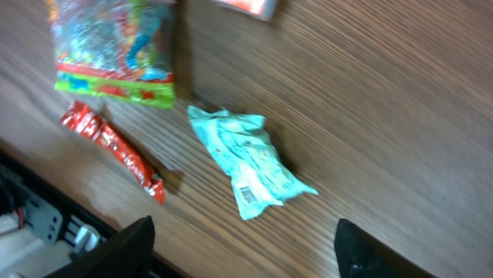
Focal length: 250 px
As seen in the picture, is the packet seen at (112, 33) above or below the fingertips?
above

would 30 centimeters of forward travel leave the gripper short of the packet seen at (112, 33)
no

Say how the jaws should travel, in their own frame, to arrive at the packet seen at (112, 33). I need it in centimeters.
left by 12.2 centimeters, then up by 6.4 centimeters, then forward by 17.3 centimeters

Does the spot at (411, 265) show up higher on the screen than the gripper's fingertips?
no

